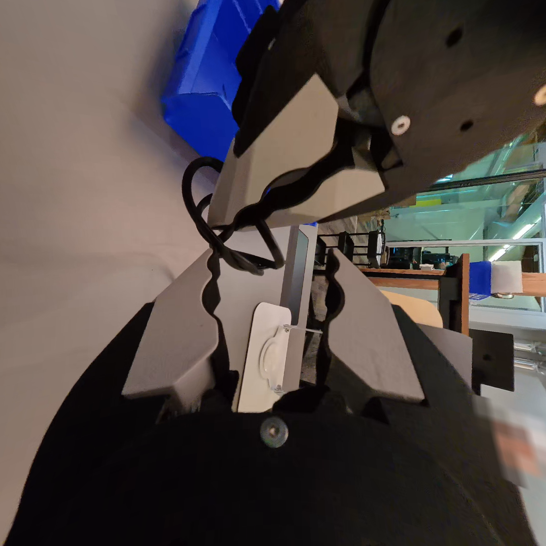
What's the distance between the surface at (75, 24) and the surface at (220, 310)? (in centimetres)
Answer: 34.5 cm.
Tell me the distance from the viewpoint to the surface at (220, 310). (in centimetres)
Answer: 37.8 cm.
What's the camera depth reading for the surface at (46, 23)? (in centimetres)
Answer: 19.3 cm.
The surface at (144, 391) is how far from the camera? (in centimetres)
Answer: 6.0 cm.
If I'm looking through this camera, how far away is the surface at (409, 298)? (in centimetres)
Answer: 45.9 cm.
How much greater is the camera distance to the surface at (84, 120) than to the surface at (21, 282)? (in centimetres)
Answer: 3.3 cm.
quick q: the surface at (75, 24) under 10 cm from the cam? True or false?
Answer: False.
